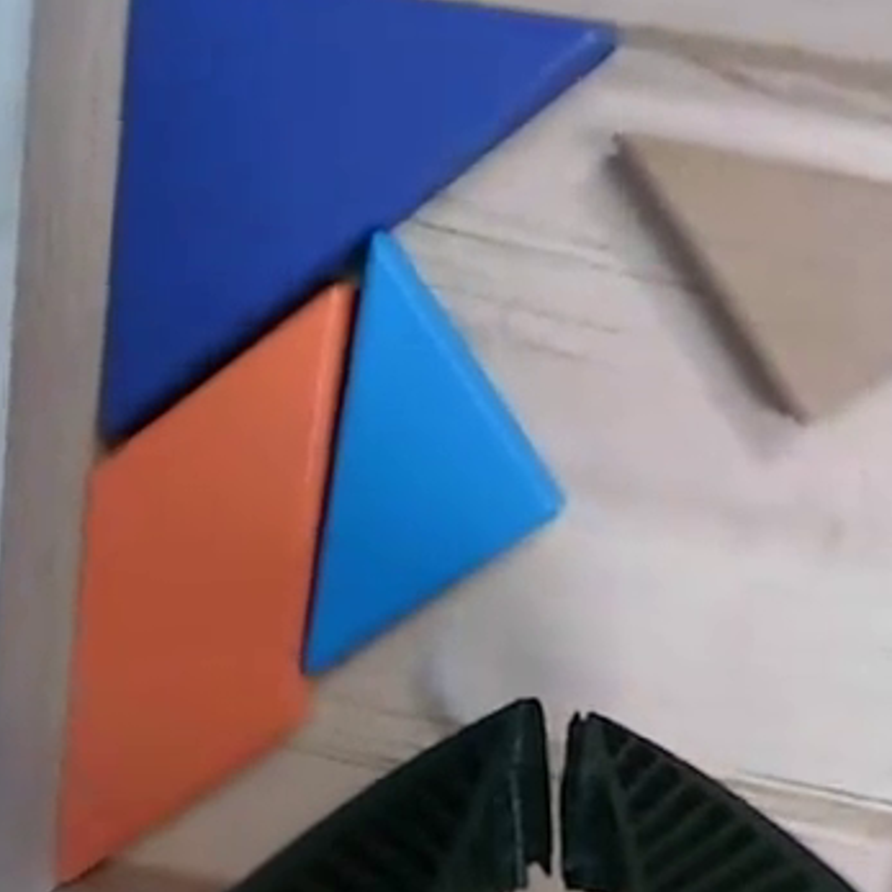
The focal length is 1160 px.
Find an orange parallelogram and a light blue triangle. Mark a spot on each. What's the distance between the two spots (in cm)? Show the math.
Orange parallelogram: pixel (199, 602), depth ≈ 13.3 cm
Light blue triangle: pixel (415, 471), depth ≈ 12.8 cm
Difference in the image plane ≈ 3.0 cm
Depth difference = 13.3 - 12.8 = 0.5 cm
Total distance = sqrt(difference in the image plane^2 + depth difference^2) = sqrt(3.0^2 + 0.5^2) = 3.0 cm
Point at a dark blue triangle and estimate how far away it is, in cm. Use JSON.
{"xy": [286, 150], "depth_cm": 12.3}
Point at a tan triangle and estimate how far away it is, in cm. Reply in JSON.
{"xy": [839, 250], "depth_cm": 12.4}
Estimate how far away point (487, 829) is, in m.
0.112
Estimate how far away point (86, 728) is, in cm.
13.7
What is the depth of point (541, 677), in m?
0.136
